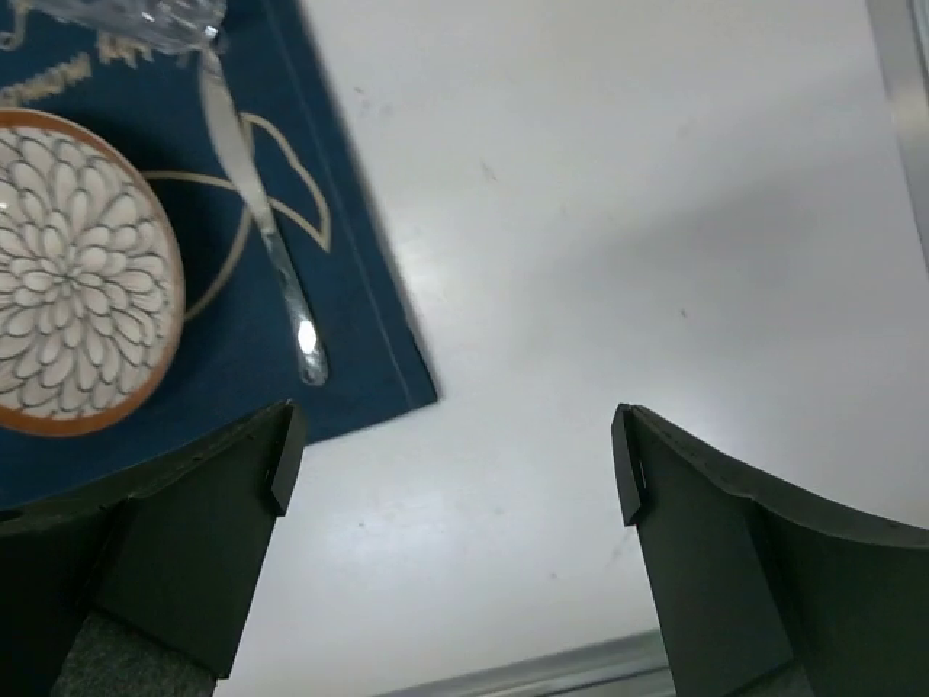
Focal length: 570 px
Prompt: Work out how far the fabric near (134,95) is from the camera's viewpoint.
Response: 36 centimeters

Prompt: Relative to the hand, does the fabric near (134,95) fall on the left or right?
Response: Left

Prompt: tool tip to the plate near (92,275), distance please
Response: 35 centimeters

